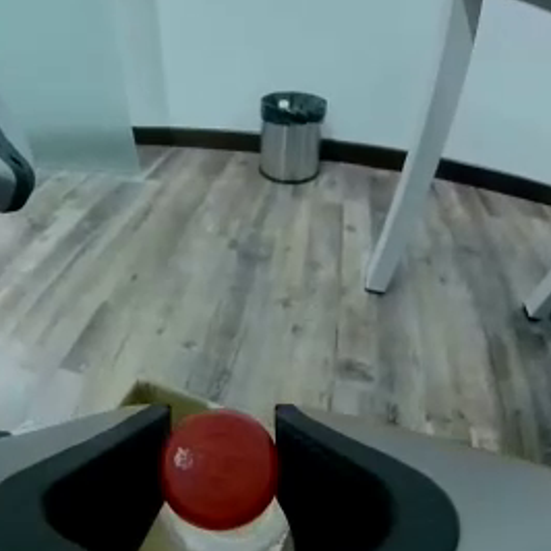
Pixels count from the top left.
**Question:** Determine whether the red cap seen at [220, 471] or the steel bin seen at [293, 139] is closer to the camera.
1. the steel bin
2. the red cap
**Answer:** 2

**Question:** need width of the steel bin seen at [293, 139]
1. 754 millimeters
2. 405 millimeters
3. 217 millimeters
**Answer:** 3

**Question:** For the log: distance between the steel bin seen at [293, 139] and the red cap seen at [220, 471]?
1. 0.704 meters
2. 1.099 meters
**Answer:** 2

